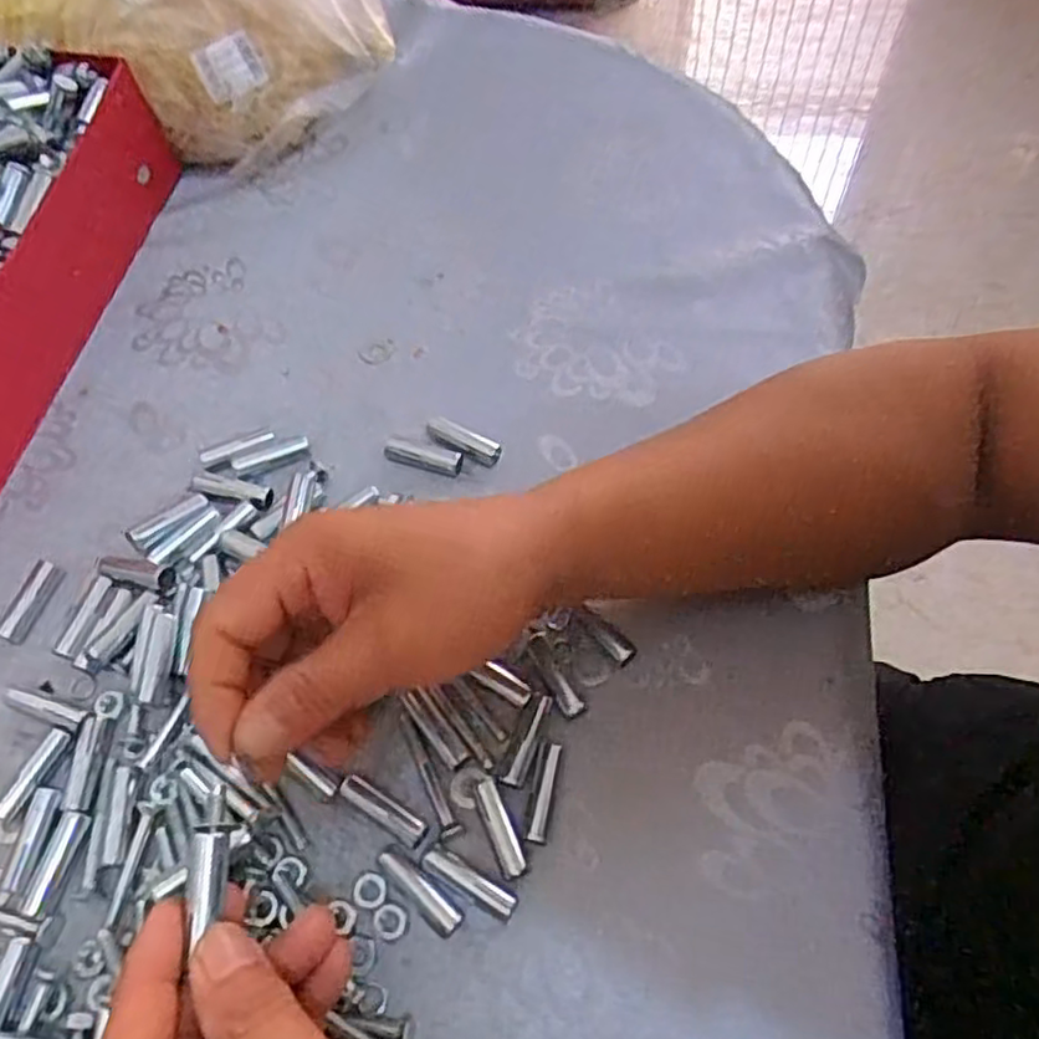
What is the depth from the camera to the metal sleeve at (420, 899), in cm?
31.7
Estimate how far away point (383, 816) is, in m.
0.33
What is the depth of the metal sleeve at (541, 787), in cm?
33.4
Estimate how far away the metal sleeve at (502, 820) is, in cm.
32.7
